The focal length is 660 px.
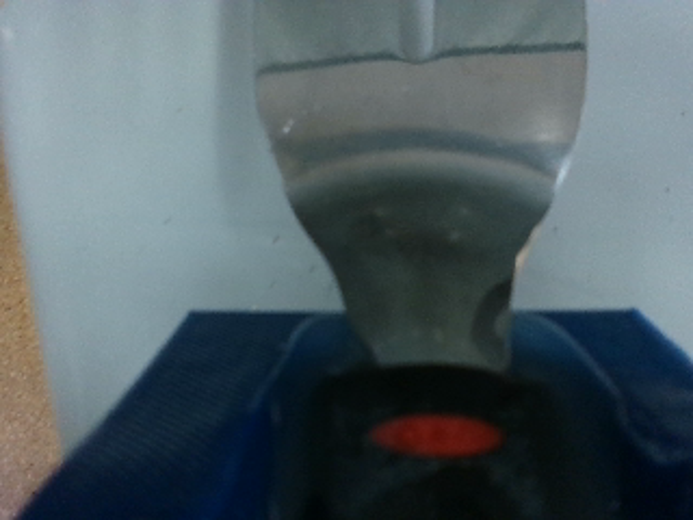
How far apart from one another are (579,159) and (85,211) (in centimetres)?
10.1

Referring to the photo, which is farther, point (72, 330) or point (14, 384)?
point (14, 384)

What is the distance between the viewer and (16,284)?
39.1cm

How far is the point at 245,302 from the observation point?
0.13 meters

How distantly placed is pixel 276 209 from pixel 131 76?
0.04 meters

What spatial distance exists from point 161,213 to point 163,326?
0.02 m

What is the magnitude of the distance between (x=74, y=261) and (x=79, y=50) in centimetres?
4.7

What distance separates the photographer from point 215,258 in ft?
0.43

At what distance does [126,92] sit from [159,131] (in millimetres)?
12

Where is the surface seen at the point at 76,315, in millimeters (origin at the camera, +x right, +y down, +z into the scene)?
(-56, 11, 132)

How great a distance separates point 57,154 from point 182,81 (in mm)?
31

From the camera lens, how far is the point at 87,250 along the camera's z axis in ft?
0.44

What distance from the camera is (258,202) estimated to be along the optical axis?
0.13 m

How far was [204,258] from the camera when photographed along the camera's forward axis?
0.13 metres

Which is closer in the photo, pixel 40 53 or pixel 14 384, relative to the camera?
pixel 40 53

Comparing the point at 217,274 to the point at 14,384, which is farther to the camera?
the point at 14,384

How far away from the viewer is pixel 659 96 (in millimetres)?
135

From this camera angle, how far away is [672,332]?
0.403ft

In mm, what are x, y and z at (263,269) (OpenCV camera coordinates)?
(-19, 2, 131)

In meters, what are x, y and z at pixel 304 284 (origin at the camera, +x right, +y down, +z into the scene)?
(-0.010, 0.005, 0.129)

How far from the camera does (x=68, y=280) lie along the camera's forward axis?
13.4cm
